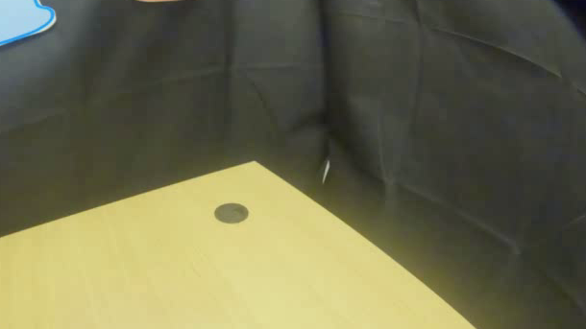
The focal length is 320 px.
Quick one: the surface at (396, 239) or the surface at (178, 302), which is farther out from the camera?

surface at (396, 239)

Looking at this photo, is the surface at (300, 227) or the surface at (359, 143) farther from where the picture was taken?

surface at (359, 143)

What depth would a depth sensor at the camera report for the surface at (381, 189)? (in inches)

25.0

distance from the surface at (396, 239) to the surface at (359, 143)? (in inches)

9.3

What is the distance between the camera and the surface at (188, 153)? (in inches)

25.5

